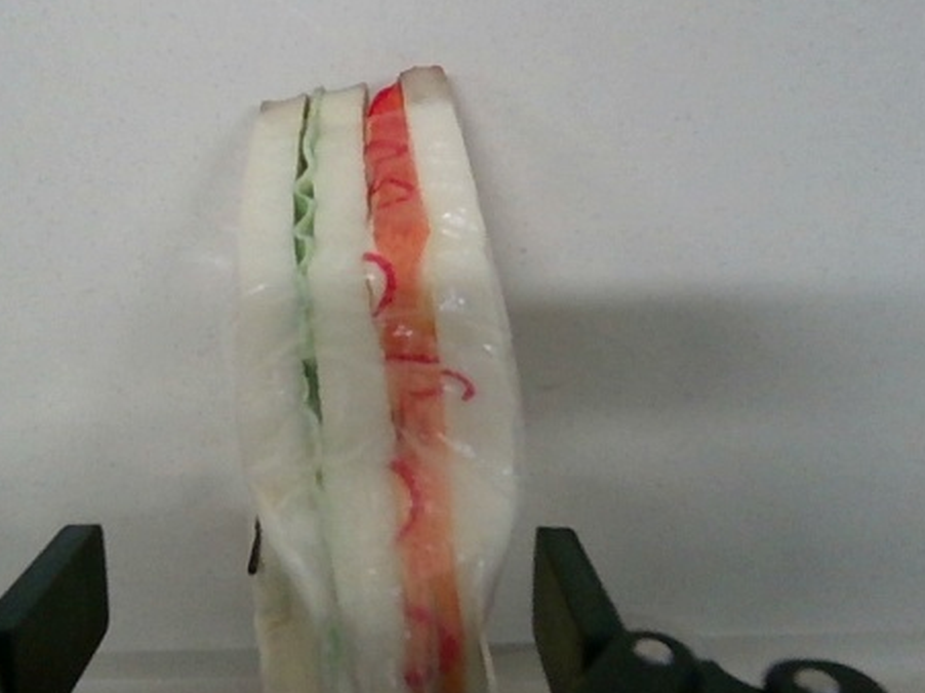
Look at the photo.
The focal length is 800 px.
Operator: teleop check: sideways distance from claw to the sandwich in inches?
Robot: Right 0.4 in.
